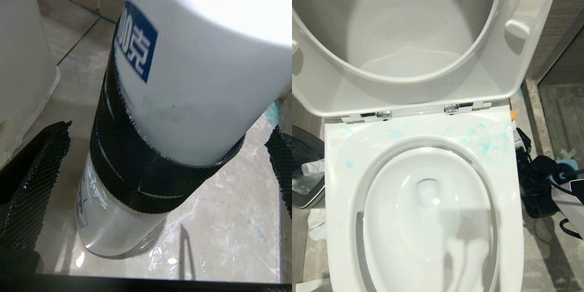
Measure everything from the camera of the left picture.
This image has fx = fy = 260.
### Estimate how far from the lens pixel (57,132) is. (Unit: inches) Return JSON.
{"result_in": 4.1}

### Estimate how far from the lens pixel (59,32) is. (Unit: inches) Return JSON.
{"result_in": 13.6}

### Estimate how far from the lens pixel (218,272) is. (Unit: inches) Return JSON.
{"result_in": 9.3}

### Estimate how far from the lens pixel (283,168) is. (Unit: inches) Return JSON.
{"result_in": 4.1}

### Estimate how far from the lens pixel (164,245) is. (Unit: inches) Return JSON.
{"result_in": 9.2}

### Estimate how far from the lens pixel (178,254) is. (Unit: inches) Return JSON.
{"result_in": 9.2}

